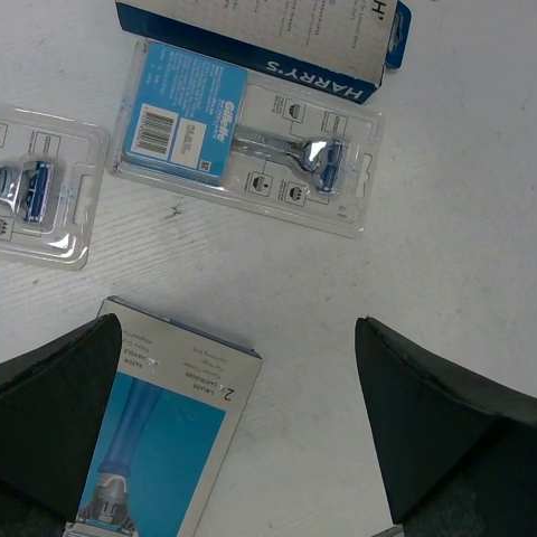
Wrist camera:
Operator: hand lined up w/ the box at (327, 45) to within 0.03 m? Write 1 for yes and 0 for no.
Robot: 0
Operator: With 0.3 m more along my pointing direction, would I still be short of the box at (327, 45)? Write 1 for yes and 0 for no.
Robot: 0
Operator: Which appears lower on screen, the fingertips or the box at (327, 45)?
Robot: the fingertips
